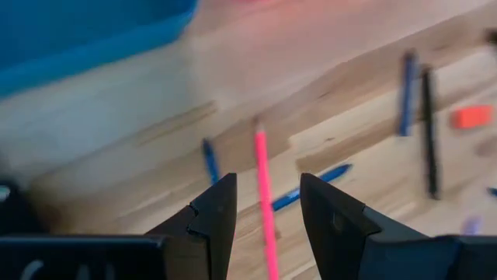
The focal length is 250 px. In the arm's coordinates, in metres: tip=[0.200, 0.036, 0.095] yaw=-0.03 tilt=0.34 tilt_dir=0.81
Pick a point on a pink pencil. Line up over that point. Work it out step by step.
Pink pencil: at (261, 148)
Spot straight below the gripper: (232, 152)
Offset right in the picture ≈ 0.026 m
Offset up in the picture ≈ 0.003 m
Picture right, in the arm's axes = (cos(yaw), sin(yaw)) = (cos(-0.03), sin(-0.03)) = (1.000, -0.030)
Picture up, in the arm's axes = (-sin(yaw), cos(yaw)) = (0.030, 1.000)
Move = offset right * picture right + offset up * picture up = 0.026 * (1.000, -0.030) + 0.003 * (0.030, 1.000) = (0.026, 0.002) m
New position = tip + move = (0.200, 0.036) + (0.026, 0.002) = (0.226, 0.038) m
Distance to move = sqrt(0.026^2 + 0.002^2) = 0.026 m
Lined up before the move (within 0.02 m)? 0.026 >= 0.02, so no
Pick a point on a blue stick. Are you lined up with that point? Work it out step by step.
Blue stick: at (290, 197)
Spot straight below the gripper: (232, 152)
Offset right in the picture ≈ 0.055 m
Offset up in the picture ≈ -0.045 m
Picture right, in the arm's axes = (cos(yaw), sin(yaw)) = (cos(-0.03), sin(-0.03)) = (1.000, -0.030)
Picture up, in the arm's axes = (-sin(yaw), cos(yaw)) = (0.030, 1.000)
Move = offset right * picture right + offset up * picture up = 0.055 * (1.000, -0.030) + (-0.045) * (0.030, 1.000) = (0.054, -0.047) m
New position = tip + move = (0.200, 0.036) + (0.054, -0.047) = (0.254, -0.011) m
Distance to move = sqrt(0.054^2 + (-0.047)^2) = 0.072 m
Lined up (within 0.02 m)? 0.072 >= 0.02, so no
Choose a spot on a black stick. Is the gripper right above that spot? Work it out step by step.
Black stick: at (427, 81)
Spot straight below the gripper: (232, 152)
Offset right in the picture ≈ 0.208 m
Offset up in the picture ≈ 0.067 m
Picture right, in the arm's axes = (cos(yaw), sin(yaw)) = (cos(-0.03), sin(-0.03)) = (1.000, -0.030)
Picture up, in the arm's axes = (-sin(yaw), cos(yaw)) = (0.030, 1.000)
Move = offset right * picture right + offset up * picture up = 0.208 * (1.000, -0.030) + 0.067 * (0.030, 1.000) = (0.210, 0.061) m
New position = tip + move = (0.200, 0.036) + (0.210, 0.061) = (0.410, 0.097) m
Distance to move = sqrt(0.210^2 + 0.061^2) = 0.219 m
Lined up (within 0.02 m)? 0.219 >= 0.02, so no
